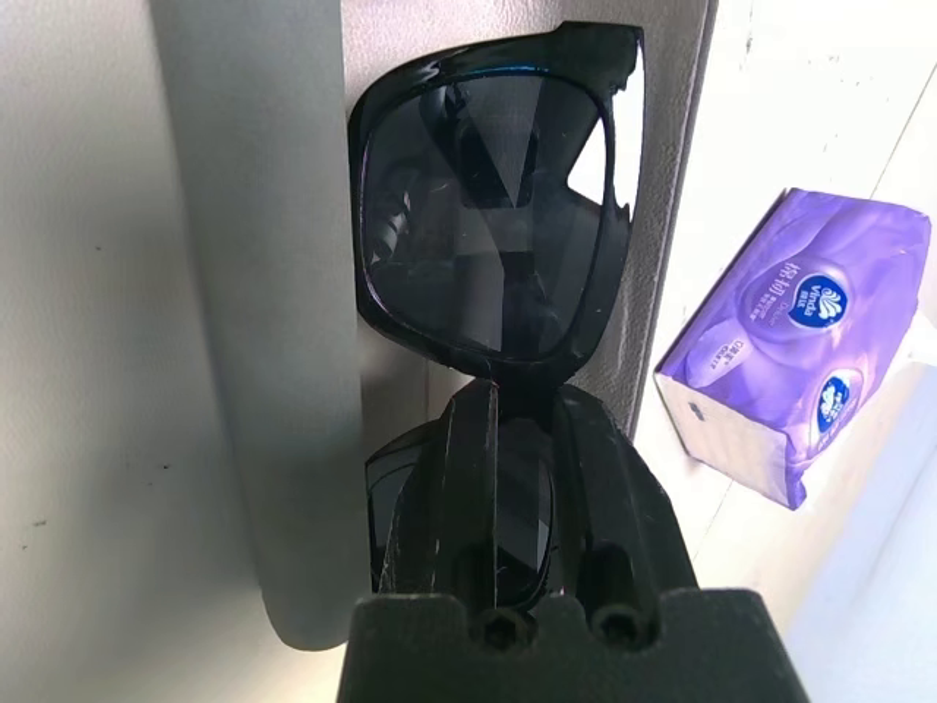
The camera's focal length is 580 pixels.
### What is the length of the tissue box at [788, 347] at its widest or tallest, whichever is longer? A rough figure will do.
0.14 m.

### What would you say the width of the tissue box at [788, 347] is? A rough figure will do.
0.08 m.

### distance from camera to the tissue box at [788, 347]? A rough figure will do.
0.23 m.

